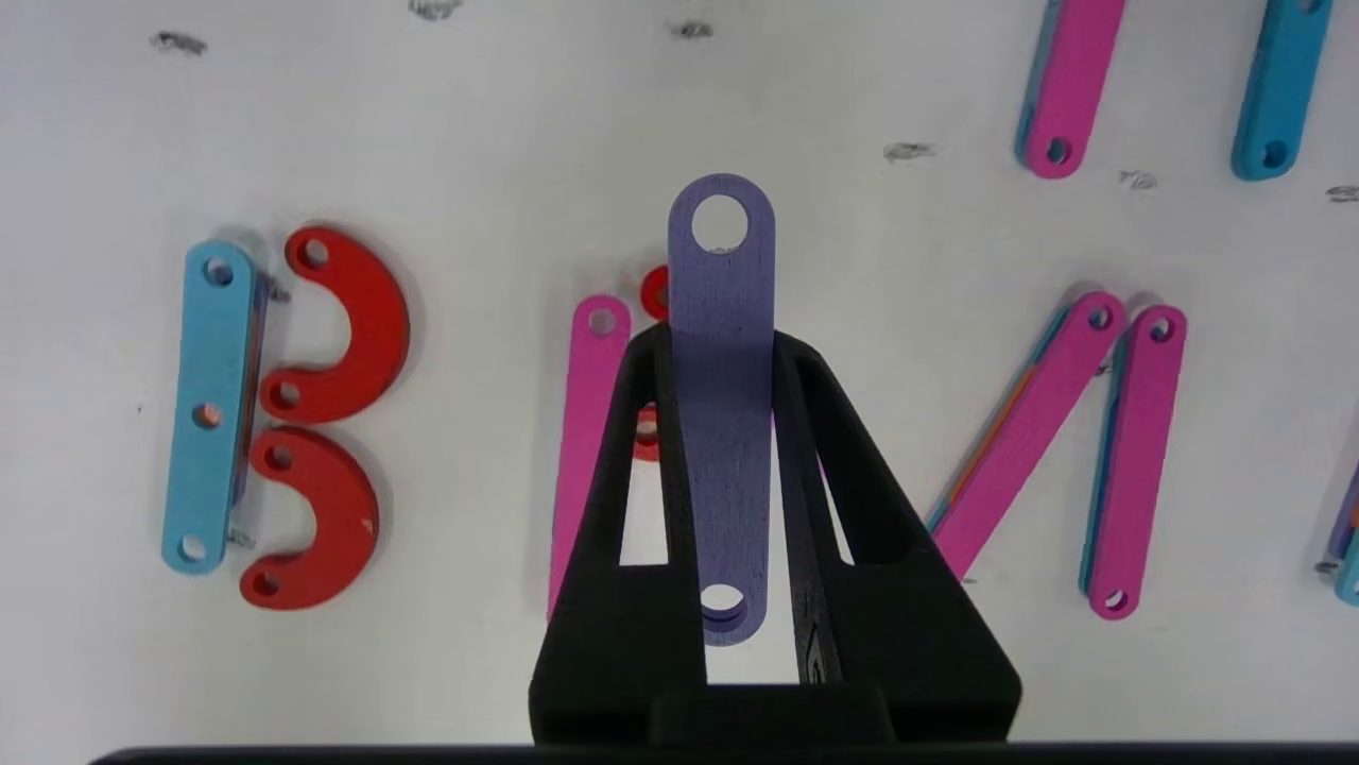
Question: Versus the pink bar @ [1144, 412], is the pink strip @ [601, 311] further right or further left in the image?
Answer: left

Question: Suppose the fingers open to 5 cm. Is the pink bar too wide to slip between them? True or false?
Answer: false

